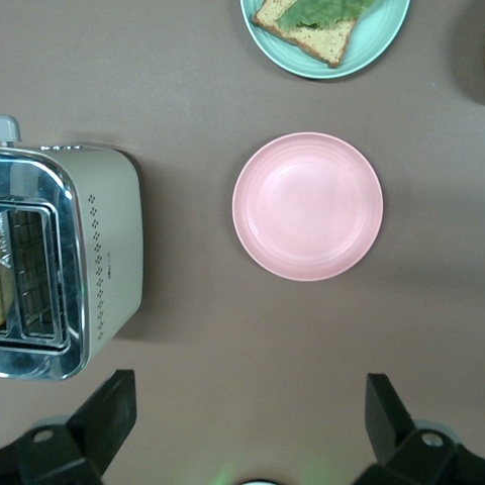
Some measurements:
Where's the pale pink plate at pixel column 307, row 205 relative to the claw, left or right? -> right
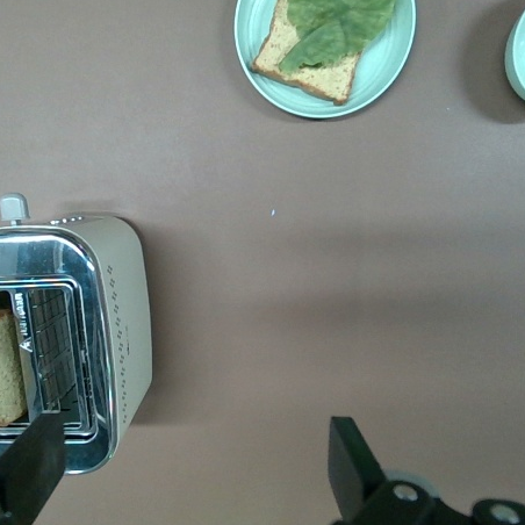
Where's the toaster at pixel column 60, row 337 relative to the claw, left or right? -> left
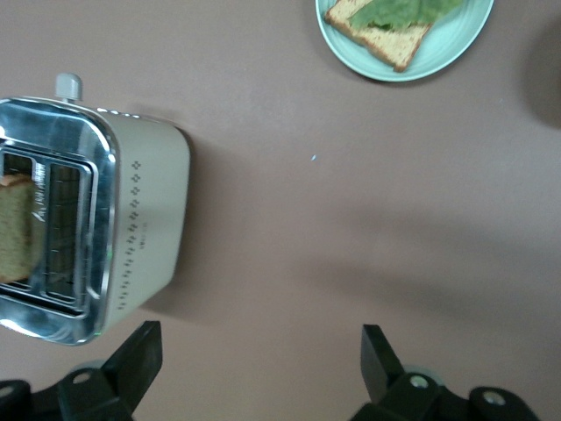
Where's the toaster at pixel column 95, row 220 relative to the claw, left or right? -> left
